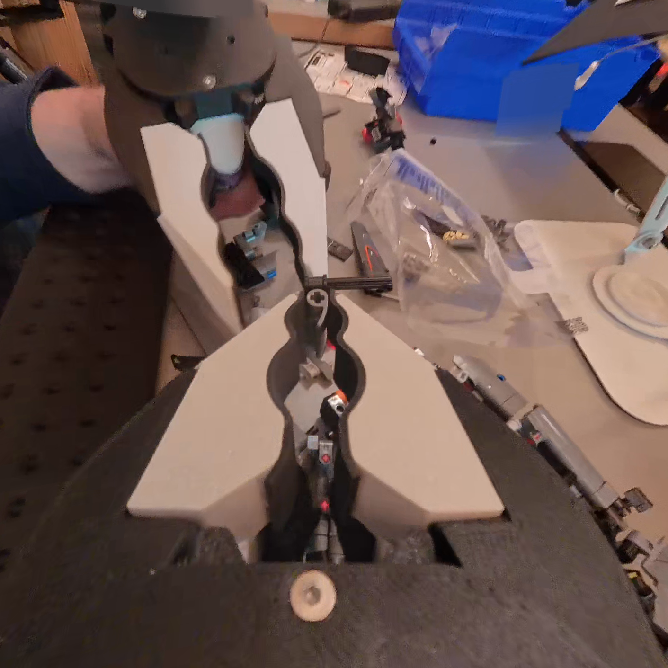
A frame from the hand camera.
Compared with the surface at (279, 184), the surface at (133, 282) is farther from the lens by 8.7 centimetres.
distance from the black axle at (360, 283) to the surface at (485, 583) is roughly 12.1 centimetres
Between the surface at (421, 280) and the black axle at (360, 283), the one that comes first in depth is the black axle at (360, 283).
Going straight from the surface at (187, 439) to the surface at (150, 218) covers 28.6 centimetres.
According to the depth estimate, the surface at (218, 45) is 17.1 centimetres from the camera.
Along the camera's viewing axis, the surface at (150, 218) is 30.5 centimetres out.
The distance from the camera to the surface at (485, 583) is 5.2 centimetres.
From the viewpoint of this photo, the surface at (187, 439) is 7.4 centimetres away.
